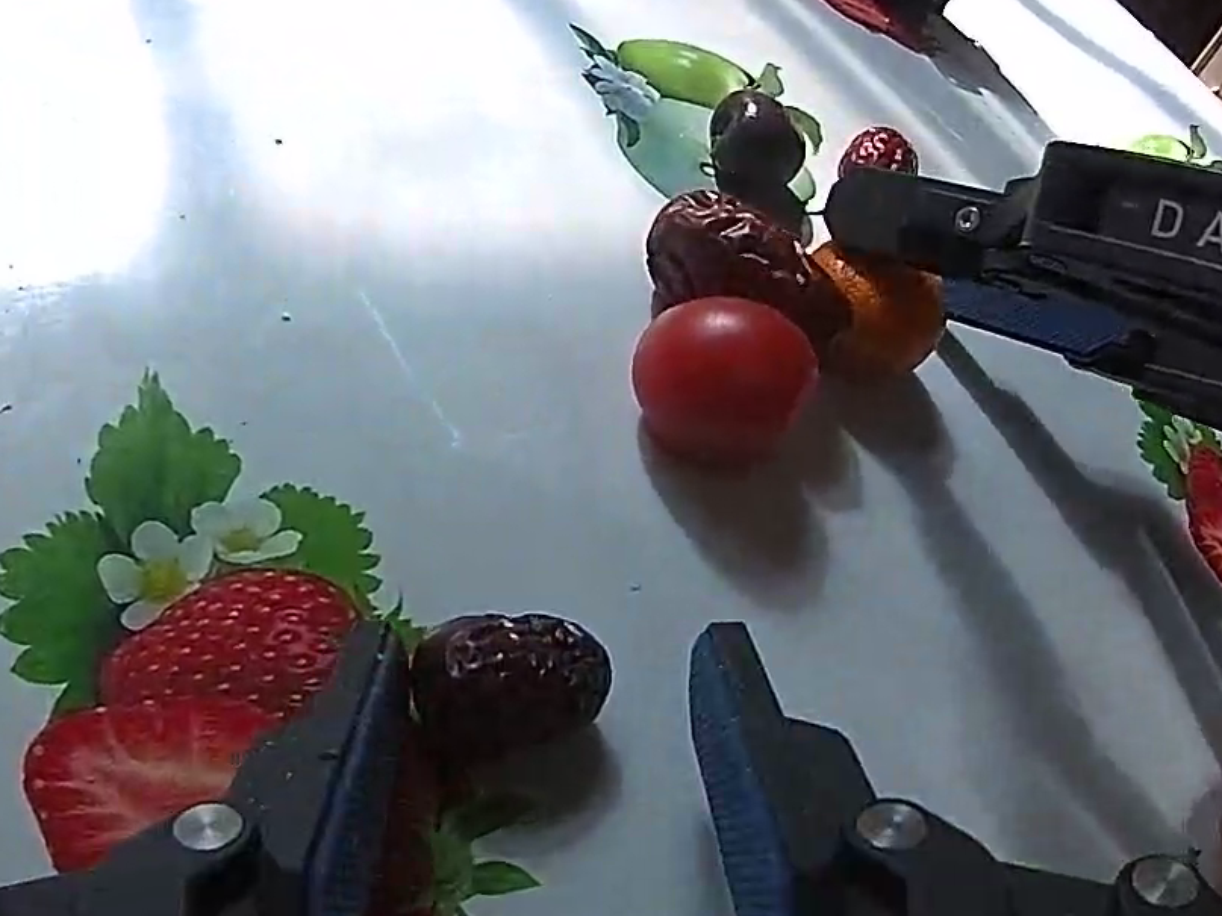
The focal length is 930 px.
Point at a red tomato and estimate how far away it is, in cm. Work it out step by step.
Position in the image: (721, 377)
Edge pixels: (672, 458), (761, 303)
Apparent span = sqrt((761 - 672)^2 + (458 - 303)^2) = 179 px
Actual span ≈ 3.2 cm
Distance from the camera = focal length * actual span / apparent span = 930 * 3.2 / 179 = 16.6 cm
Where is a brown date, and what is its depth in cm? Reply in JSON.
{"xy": [729, 262], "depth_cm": 17.5}
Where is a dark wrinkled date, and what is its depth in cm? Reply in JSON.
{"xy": [509, 686], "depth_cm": 11.9}
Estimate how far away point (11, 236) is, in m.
0.150
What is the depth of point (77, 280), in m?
0.150
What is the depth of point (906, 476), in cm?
18.7
